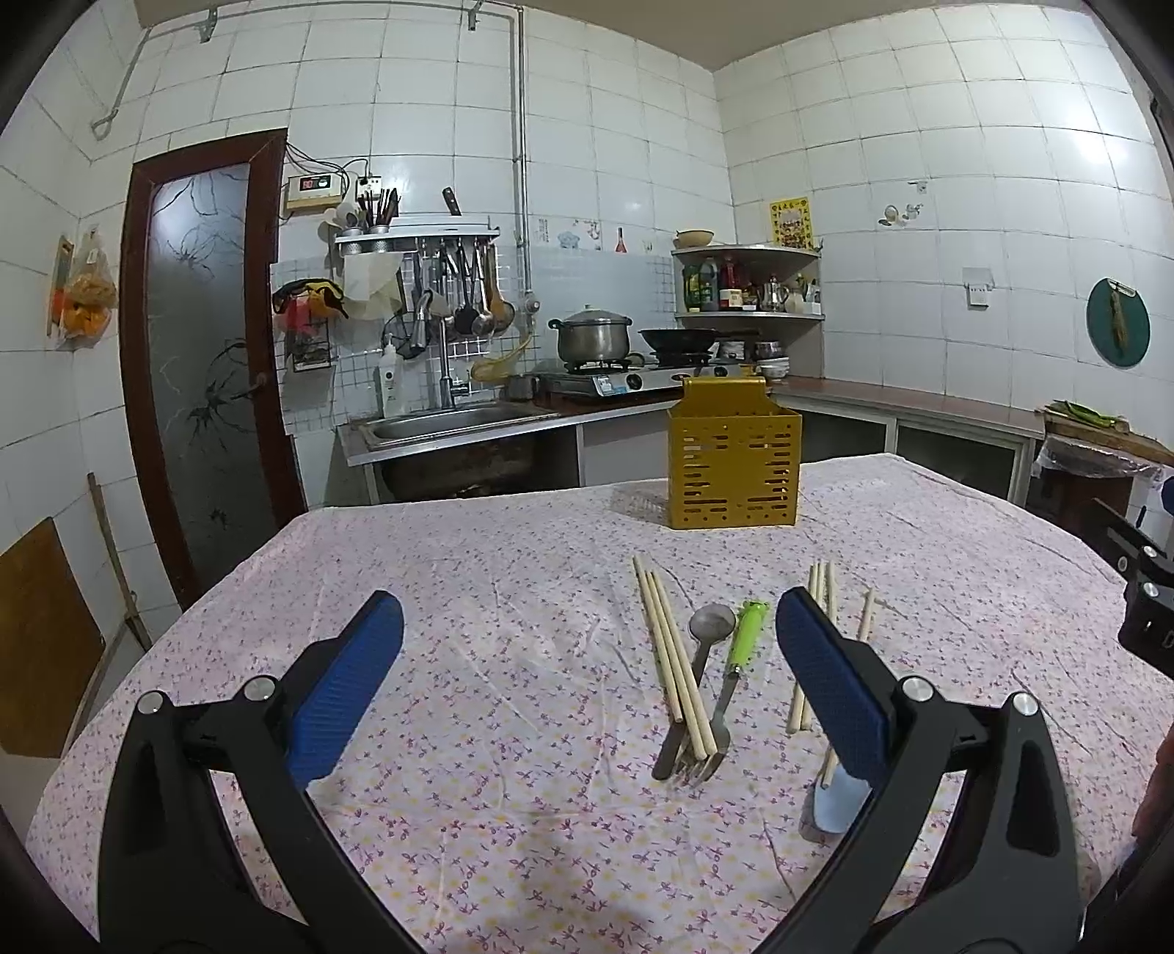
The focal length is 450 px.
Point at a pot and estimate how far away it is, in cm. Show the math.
Location: (588, 336)
Endpoints: (557, 339), (627, 332)
Size in pixels = sqrt((627 - 557)^2 + (339 - 332)^2) = 70 px
Physical size ≈ 23.7 cm
Depth = focal length * physical size / size in pixels = 450 * 23.7 / 70 = 152.4 cm
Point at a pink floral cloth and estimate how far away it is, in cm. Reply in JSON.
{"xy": [495, 800], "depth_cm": 18.7}
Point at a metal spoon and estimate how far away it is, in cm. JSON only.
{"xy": [715, 621], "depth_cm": 33.7}
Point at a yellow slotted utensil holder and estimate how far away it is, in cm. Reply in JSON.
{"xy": [731, 442], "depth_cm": 48.6}
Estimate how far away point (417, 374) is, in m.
1.509
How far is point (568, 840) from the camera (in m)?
0.163
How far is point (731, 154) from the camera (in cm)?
210.8
